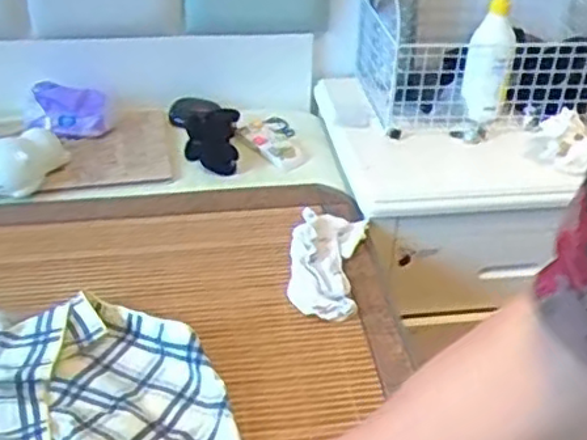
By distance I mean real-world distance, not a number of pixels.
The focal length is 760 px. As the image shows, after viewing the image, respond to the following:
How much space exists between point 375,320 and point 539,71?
0.517 metres

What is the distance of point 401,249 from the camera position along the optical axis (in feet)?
3.600

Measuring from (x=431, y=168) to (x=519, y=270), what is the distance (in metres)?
0.222

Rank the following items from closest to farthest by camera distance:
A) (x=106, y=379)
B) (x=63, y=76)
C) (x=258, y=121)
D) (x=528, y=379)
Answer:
(x=528, y=379) < (x=106, y=379) < (x=258, y=121) < (x=63, y=76)

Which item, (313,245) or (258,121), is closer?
(313,245)

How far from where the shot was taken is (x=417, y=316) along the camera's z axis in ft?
3.862

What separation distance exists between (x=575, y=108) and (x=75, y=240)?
2.593 feet

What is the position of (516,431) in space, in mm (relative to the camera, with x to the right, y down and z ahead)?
(113, 107, 385)

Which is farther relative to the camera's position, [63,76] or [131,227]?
[63,76]

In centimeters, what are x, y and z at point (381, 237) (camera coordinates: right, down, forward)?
(12.5, 2.5, 107.3)

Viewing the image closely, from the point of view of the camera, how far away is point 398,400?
412mm

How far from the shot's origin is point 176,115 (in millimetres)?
1311

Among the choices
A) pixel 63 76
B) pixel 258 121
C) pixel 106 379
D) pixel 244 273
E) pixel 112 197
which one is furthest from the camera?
pixel 63 76

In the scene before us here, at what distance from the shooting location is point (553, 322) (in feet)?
1.235

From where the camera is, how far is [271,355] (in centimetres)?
87.7

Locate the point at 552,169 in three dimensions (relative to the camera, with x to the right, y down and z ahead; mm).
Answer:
(389, -76, 1142)

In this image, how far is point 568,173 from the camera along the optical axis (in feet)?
3.758

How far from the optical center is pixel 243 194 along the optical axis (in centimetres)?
114.5

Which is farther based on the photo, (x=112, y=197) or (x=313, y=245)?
(x=112, y=197)

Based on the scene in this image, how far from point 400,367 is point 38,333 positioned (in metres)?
0.417

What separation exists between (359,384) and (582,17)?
790mm

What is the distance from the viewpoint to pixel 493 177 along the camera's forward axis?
3.712ft

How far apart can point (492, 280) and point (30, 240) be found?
2.273 ft
